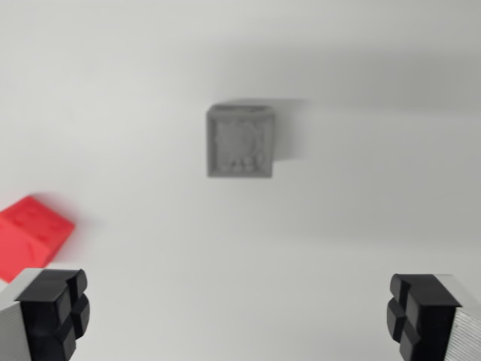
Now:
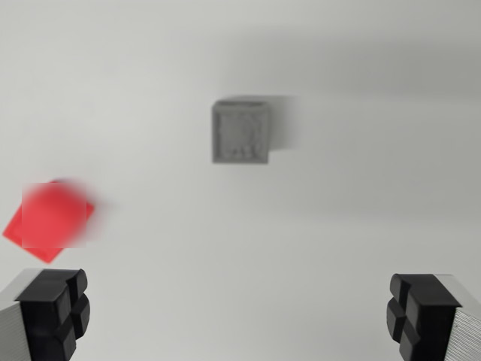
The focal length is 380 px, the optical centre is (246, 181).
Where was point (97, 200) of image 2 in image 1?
[77, 218]
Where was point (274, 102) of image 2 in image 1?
[278, 107]
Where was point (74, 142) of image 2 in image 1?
[51, 152]
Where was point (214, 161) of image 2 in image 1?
[210, 174]
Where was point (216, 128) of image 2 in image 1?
[212, 136]
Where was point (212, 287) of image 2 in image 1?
[208, 315]
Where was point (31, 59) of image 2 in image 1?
[2, 58]
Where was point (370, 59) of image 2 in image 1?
[387, 58]
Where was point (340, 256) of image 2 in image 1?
[352, 280]
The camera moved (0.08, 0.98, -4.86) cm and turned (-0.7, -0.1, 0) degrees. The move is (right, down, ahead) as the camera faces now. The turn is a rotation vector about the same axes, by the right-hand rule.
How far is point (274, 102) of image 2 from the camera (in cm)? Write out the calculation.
Same point in image 1: (278, 107)
Lens distortion: small
Without the rotation = (278, 107) rotated by (0.7, 0.1, 0) degrees = (279, 102)
Disparity in x = 279 - 274 = 5 px, too small to triangulate
Depth ≈ 39.9 cm
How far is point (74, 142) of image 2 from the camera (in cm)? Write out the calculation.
Same point in image 1: (51, 152)
Lens distortion: small
Without the rotation = (51, 152) rotated by (0.7, 0.1, 0) degrees = (52, 147)
Disparity in x = 52 - 74 = -22 px
Pixels from centre = 52 - 246 = -194 px
Depth = (focal length · move right - pixels from centre · move ahead) / disparity = (380 · 0.08 - (-194) · (-4.86)) / (-22) = (30.4 - 942.84) / (-22) = -912.44 / (-22) = 41.5 cm
